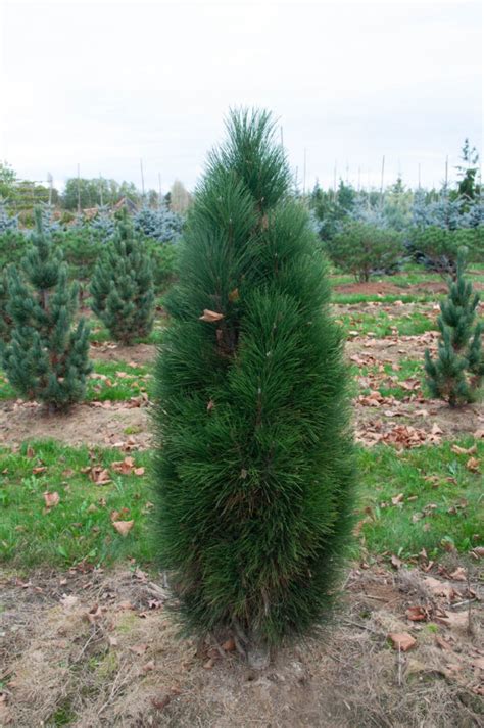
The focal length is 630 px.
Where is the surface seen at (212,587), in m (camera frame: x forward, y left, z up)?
(2.53, 0.12, -0.90)

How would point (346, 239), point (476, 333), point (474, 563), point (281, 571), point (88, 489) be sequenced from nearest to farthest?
point (281, 571), point (474, 563), point (88, 489), point (476, 333), point (346, 239)

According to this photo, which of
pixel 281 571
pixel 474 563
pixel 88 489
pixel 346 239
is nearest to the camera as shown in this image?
pixel 281 571

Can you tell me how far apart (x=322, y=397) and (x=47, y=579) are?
2.39 meters

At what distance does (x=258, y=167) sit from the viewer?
2.60 meters

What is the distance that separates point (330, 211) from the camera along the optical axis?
27641 millimetres

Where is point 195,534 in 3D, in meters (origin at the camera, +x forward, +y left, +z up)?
(2.54, 0.19, -0.69)

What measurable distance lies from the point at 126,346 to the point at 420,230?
37.8 feet

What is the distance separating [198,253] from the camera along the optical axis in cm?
250

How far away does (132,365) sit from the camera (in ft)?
29.9

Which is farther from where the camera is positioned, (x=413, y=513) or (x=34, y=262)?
(x=34, y=262)

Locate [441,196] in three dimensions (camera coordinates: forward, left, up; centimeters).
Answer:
(2617, -833, 698)

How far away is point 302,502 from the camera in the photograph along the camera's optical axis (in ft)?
8.07

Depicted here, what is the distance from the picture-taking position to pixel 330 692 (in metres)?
2.72

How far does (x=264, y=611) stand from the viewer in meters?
2.57

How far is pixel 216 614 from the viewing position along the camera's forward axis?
2572 millimetres

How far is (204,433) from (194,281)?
61 centimetres

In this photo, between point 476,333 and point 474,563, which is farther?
point 476,333

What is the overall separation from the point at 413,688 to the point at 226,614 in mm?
879

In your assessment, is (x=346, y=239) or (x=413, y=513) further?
(x=346, y=239)

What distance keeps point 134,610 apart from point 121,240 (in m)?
7.66

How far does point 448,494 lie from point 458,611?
150cm

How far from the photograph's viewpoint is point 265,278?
254 centimetres
